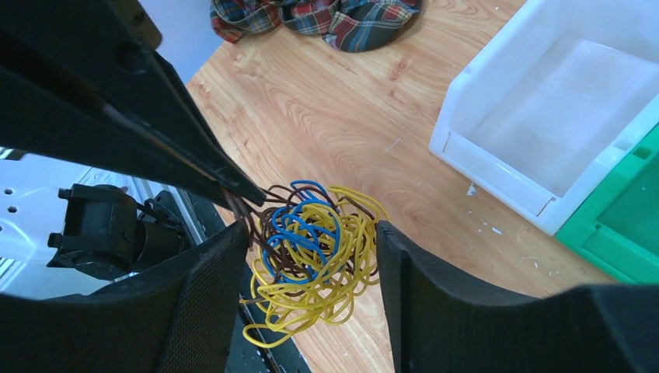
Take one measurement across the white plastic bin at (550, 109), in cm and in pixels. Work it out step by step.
Physical size ≈ 12.4 cm
Edge pixels: (498, 33), (626, 152)
Apparent size = √((626 - 498)² + (152 - 33)²) = 175 px
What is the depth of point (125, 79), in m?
0.093
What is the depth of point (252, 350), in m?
0.351
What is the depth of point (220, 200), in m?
0.134
